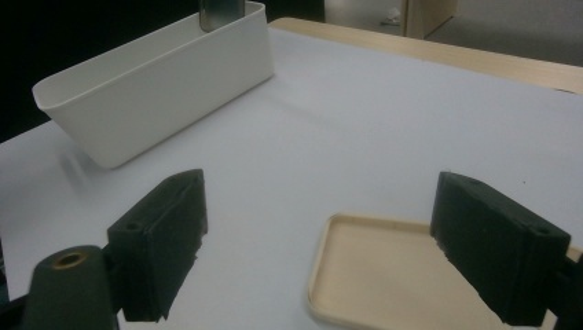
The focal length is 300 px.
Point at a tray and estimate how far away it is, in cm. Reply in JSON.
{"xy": [387, 285], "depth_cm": 20.2}
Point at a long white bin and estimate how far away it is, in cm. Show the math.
Pixel: (124, 99)
Opposite edges: (64, 129), (269, 41)
Size in the image = sqrt((269 - 64)^2 + (129 - 41)^2) = 223 px
True size ≈ 25.9 cm
Distance = focal length * true size / size in the image = 300 * 25.9 / 223 = 34.8 cm
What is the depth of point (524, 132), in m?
0.274
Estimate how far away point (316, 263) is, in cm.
22.0
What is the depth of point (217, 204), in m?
0.283
